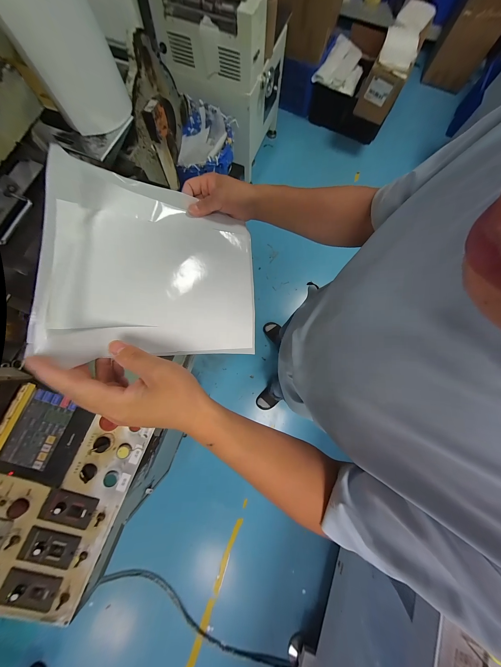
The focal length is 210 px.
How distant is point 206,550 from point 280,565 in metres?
0.527

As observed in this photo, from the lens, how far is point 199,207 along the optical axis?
34.6cm

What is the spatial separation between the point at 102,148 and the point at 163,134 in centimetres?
14.7

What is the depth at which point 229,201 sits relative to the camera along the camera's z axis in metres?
0.344

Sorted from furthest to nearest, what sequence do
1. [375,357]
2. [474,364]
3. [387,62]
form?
[387,62], [375,357], [474,364]

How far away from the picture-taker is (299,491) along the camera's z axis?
0.240 metres

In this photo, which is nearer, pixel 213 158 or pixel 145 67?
pixel 145 67

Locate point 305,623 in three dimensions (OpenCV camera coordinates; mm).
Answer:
(276, 1466, 1068)

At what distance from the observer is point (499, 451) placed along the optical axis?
0.133 meters

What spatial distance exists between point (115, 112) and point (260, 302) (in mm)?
1139

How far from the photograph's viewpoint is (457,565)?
144 mm

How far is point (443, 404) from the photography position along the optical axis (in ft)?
0.529

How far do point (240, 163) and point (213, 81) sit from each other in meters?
0.459

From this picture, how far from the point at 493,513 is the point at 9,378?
1.904 ft

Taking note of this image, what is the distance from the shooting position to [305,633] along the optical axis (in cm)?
105.2

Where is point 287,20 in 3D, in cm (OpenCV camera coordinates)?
(22.6, -192.9, 130.2)

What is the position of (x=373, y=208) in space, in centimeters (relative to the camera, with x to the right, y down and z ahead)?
(19.3, -19.5, 33.1)

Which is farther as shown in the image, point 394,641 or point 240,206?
point 394,641

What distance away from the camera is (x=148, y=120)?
0.451 m

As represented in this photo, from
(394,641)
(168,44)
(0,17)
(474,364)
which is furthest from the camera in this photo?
(168,44)

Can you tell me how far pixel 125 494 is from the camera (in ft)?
1.552

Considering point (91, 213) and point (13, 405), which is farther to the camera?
point (13, 405)

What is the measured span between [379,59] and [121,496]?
8.071ft
